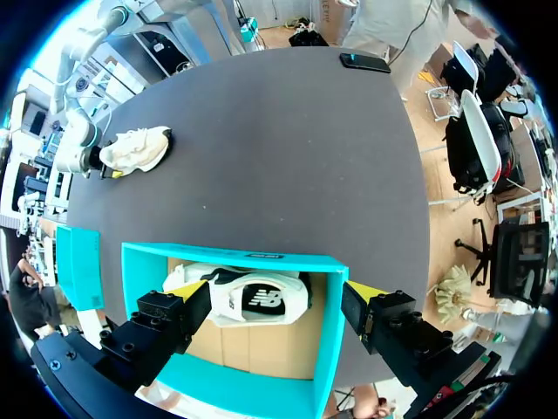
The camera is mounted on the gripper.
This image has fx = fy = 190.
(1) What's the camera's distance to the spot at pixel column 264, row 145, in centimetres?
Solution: 38.2 cm
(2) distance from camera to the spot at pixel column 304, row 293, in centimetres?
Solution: 24.5 cm
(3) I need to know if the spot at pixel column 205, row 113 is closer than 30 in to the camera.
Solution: yes
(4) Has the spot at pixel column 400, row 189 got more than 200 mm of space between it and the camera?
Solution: yes
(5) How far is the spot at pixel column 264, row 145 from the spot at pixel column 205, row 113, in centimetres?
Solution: 21.7 cm
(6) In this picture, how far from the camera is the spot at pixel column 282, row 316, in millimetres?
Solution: 252 mm
